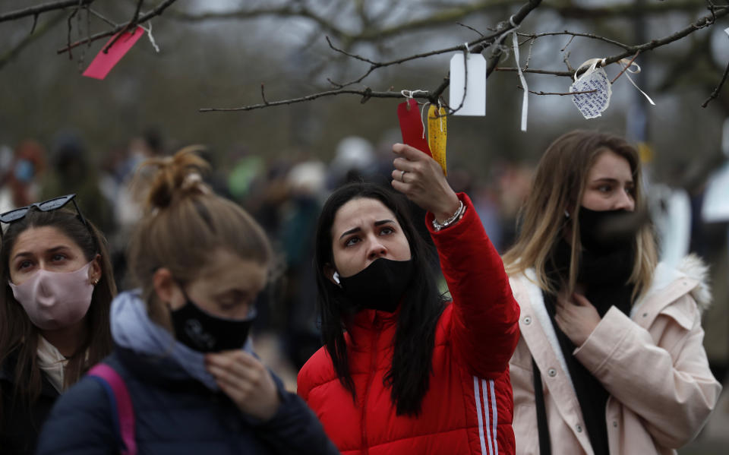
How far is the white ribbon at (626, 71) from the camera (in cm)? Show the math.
Opposite edges: (573, 75), (655, 103)
Real span ~ 26.8 cm
Apparent span = sqrt((655 - 573)**2 + (103 - 75)**2) = 87 px
Focal length ~ 1730 px
Depth = focal length * real span / apparent span = 1730 * 26.8 / 87 = 532.9 cm
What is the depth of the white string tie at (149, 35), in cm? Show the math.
Opposite edges: (140, 24), (158, 52)
Real span ~ 11.3 cm
Apparent span = sqrt((158 - 140)**2 + (52 - 24)**2) = 33 px
Depth = focal length * real span / apparent span = 1730 * 11.3 / 33 = 592.4 cm
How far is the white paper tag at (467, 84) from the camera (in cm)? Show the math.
Opposite edges: (468, 53), (467, 116)
Real span ~ 17.3 cm
Apparent span = sqrt((468 - 467)**2 + (116 - 53)**2) = 63 px
Depth = focal length * real span / apparent span = 1730 * 17.3 / 63 = 475.1 cm
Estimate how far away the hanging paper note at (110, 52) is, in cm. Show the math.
Opposite edges: (138, 26), (91, 78)
Real span ~ 23.4 cm
Apparent span = sqrt((138 - 91)**2 + (78 - 26)**2) = 70 px
Depth = focal length * real span / apparent span = 1730 * 23.4 / 70 = 578.3 cm
